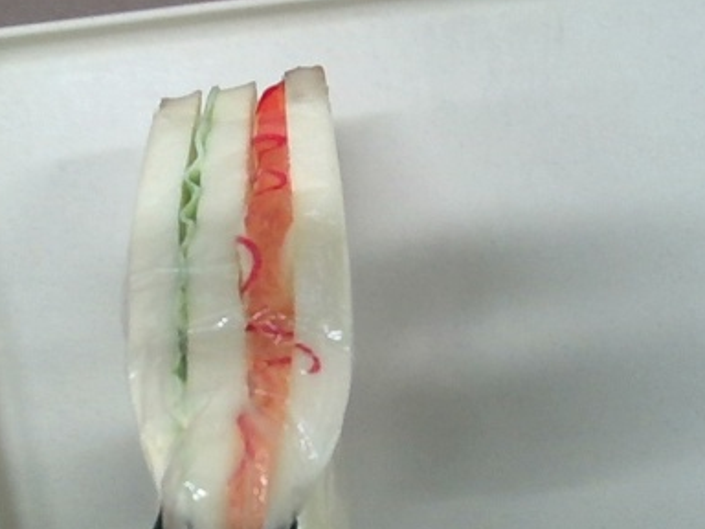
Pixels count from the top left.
- How far from the camera would you say the spot at pixel [502, 335] is? Answer in a sentence.
- The image puts the spot at pixel [502, 335] at a depth of 27.8 cm.
- Need depth of the spot at pixel [496, 289] from the camera. Answer in a sentence.
- Seen from the camera, the spot at pixel [496, 289] lies at a depth of 27.5 cm.
- Is the cream tray at [652, 201] in excess of 12 cm from the lens?
- Yes.
- which of the spot at pixel [92, 517] and the spot at pixel [314, 316] does the camera see from farther away
Answer in a sentence.
- In terms of distance to the camera, between the spot at pixel [92, 517] and the spot at pixel [314, 316] the larger belongs to the spot at pixel [92, 517].
- How far is it from the spot at pixel [314, 316] over to the cream tray at [652, 201]? Answer in a sentence.
- The actual distance between the spot at pixel [314, 316] and the cream tray at [652, 201] is close to 18.2 cm.
- how far apart the spot at pixel [502, 335] and the spot at pixel [184, 355]
Answer in a sentence.
- The distance from the spot at pixel [502, 335] to the spot at pixel [184, 355] is 16.5 cm.
- For the log: distance between the spot at pixel [92, 517] and the spot at pixel [447, 26]? Answer in a sentence.
- The distance of the spot at pixel [92, 517] from the spot at pixel [447, 26] is about 23.1 cm.
